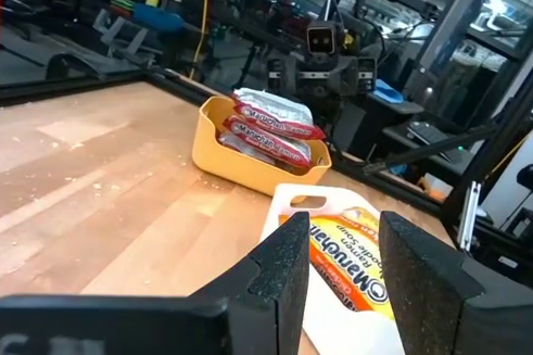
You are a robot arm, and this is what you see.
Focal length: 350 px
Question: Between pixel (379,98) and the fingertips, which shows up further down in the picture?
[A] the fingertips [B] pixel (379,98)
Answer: A

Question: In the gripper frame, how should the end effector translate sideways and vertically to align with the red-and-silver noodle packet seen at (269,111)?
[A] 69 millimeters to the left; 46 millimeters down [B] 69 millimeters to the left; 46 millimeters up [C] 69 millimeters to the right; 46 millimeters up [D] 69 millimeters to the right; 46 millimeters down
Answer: A

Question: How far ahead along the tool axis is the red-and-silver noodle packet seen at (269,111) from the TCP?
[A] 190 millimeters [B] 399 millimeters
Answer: B

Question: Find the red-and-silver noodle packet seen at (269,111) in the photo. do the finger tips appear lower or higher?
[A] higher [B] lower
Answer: B

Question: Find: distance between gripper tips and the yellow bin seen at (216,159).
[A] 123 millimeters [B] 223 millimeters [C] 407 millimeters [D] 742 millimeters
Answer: C

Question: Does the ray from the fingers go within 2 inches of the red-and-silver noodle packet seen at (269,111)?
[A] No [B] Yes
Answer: A

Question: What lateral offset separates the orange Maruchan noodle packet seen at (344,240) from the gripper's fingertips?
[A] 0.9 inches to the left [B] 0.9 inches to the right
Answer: B

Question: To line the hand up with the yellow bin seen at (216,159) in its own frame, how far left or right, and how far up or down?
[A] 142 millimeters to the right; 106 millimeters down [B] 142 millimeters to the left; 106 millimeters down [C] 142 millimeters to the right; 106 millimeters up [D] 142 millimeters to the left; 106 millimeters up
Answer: B

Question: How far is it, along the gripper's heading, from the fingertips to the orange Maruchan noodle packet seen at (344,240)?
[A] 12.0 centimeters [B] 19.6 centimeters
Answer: B

